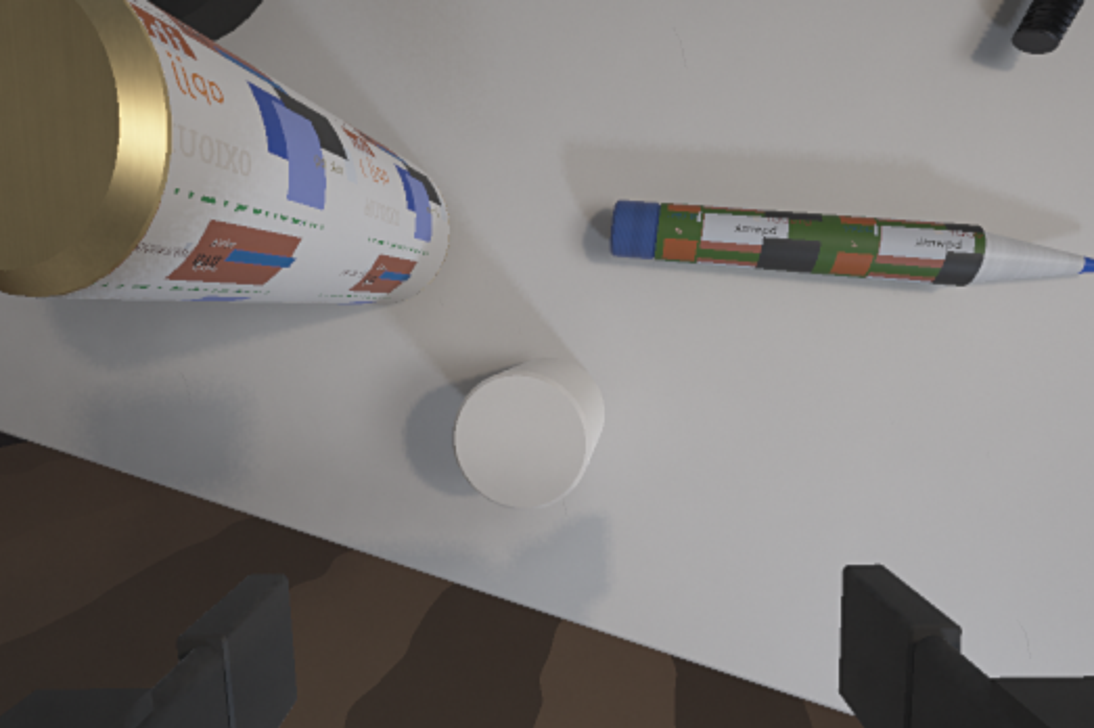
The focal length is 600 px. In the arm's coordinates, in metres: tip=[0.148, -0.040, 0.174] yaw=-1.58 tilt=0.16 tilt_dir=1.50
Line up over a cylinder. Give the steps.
Cylinder: pixel (528, 434)
Going straight down, the gripper lands at: (605, 482)
Error right in the image ≈ -0.017 m
Error up in the image ≈ 0.029 m
Image right, in the arm's axes = (cos(yaw), sin(yaw)) = (cos(-1.58), sin(-1.58)) = (-0.009, -1.000)
Image up, in the arm's axes = (-sin(yaw), cos(yaw)) = (1.000, -0.009)
Move = error right × image right + error up × image up = -0.017 × (-0.009, -1.000) + 0.029 × (1.000, -0.009) = (0.029, 0.017) m
New position = tip + move = (0.148, -0.040) + (0.029, 0.017) = (0.177, -0.023) m
Distance to move = √(0.029² + 0.017²) = 0.034 m
Lined up to begin with (within 0.02 m)? 0.034 ≥ 0.02, so no
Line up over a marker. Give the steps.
Marker: pixel (833, 245)
Going straight down, the gripper lands at: (605, 482)
Error right in the image ≈ 0.070 m
Error up in the image ≈ 0.080 m
Image right, in the arm's axes = (cos(yaw), sin(yaw)) = (cos(-1.58), sin(-1.58)) = (-0.009, -1.000)
Image up, in the arm's axes = (-sin(yaw), cos(yaw)) = (1.000, -0.009)
Move = error right × image right + error up × image up = 0.070 × (-0.009, -1.000) + 0.080 × (1.000, -0.009) = (0.079, -0.071) m
New position = tip + move = (0.148, -0.040) + (0.079, -0.071) = (0.227, -0.111) m
Distance to move = √(0.079² + (-0.071)²) = 0.106 m
Lined up to begin with (within 0.02 m)? 0.106 ≥ 0.02, so no
